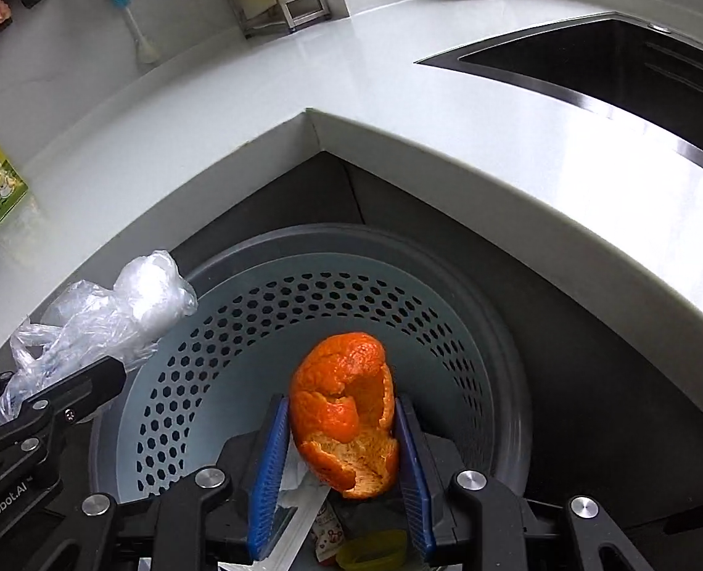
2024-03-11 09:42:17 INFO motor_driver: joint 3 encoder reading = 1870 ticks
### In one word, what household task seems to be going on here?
Disposal

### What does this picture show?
A gripper with blue pads holds an orange peel over a grey bin with a perforated side, beside a white kitchen counter with a sink.

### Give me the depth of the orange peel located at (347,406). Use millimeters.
105

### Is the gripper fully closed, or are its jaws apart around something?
Its jaws are apart, closed onto an orange peel.

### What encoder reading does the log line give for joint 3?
1870 ticks

